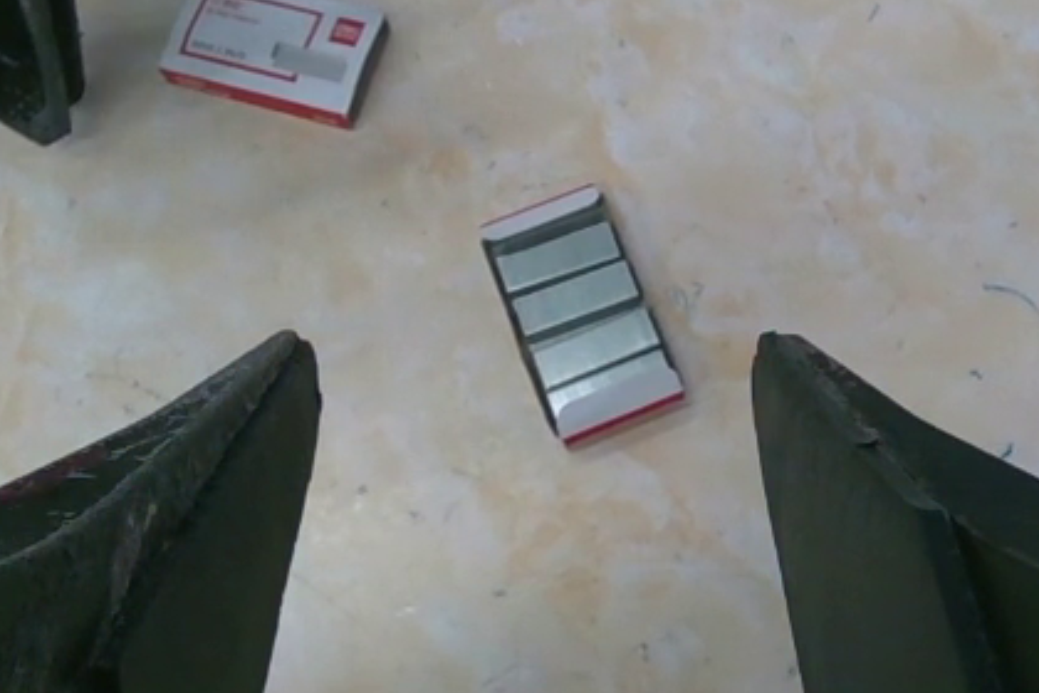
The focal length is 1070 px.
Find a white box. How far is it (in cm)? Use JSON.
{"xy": [270, 48], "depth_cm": 35.4}
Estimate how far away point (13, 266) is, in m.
0.35
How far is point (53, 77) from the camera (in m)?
0.33
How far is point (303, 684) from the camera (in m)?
0.30
